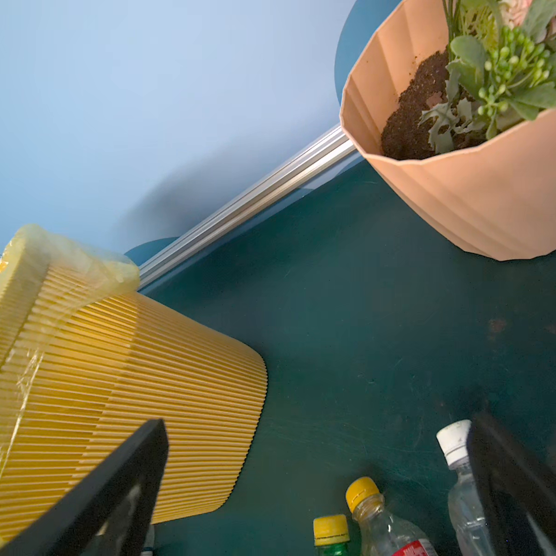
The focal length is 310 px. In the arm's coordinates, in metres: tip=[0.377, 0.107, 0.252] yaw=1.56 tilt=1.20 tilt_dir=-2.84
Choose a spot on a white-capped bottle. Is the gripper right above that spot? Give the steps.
White-capped bottle: at (461, 487)
Going straight down, the gripper lands at: (491, 469)
Error right in the image ≈ -0.012 m
Error up in the image ≈ -0.011 m
Image right, in the arm's axes = (cos(yaw), sin(yaw)) = (cos(1.56), sin(1.56)) = (0.011, 1.000)
Image up, in the arm's axes = (-sin(yaw), cos(yaw)) = (-1.000, 0.011)
Move = error right · image right + error up · image up = -0.012 · (0.011, 1.000) + (-0.011) · (-1.000, 0.011) = (0.011, -0.012) m
New position = tip + move = (0.377, 0.107) + (0.011, -0.012) = (0.388, 0.095) m
Length of the move = √(0.011² + (-0.012)²) = 0.016 m
Lined up (within 0.02 m)? 0.016 < 0.02, so yes
